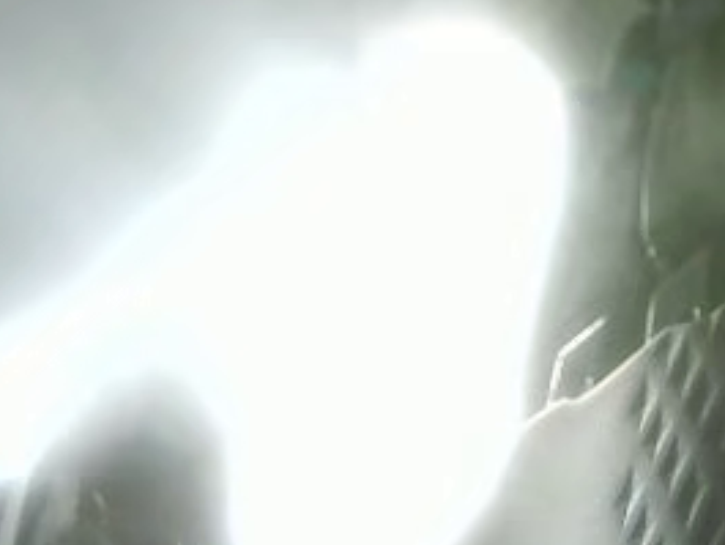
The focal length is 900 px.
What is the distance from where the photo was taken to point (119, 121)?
457 mm

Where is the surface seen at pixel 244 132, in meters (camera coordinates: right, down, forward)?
(-0.053, -0.065, 0.438)

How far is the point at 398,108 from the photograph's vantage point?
1.330 ft

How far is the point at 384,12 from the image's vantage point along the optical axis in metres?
0.383

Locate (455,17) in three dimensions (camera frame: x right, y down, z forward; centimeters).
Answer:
(3.8, -10.7, 37.5)

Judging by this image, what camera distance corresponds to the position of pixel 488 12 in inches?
14.67

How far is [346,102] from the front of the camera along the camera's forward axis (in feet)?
1.353

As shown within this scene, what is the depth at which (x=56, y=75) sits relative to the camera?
1.496 ft

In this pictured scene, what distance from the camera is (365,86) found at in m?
0.405

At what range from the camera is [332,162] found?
43.1 cm

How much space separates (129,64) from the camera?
0.439 metres
